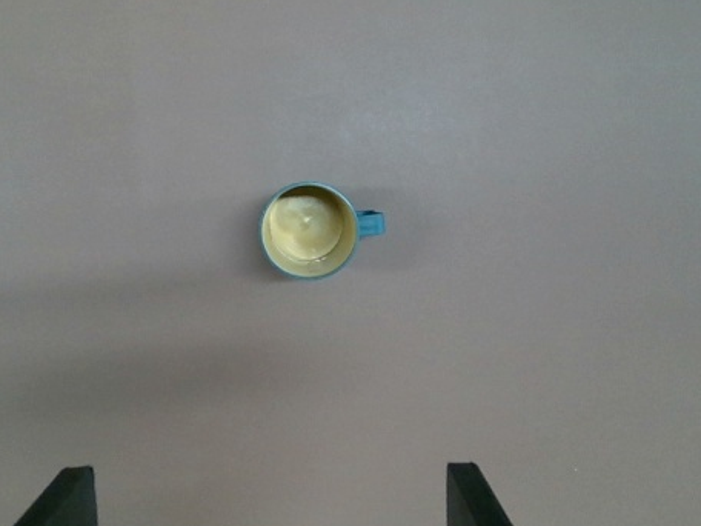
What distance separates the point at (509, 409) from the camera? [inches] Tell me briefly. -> Measured from the camera, the point at (509, 409) is 24.8 in away.
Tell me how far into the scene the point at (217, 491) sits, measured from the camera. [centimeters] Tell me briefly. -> In camera coordinates, the point at (217, 491) has a depth of 61.1 cm.
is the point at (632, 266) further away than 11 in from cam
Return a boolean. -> True
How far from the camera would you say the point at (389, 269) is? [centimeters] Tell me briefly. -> The point at (389, 269) lies at roughly 59.9 cm from the camera.
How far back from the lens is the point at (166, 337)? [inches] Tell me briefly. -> Looking through the camera, the point at (166, 337) is about 23.0 in away.
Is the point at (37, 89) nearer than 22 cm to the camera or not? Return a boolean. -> False
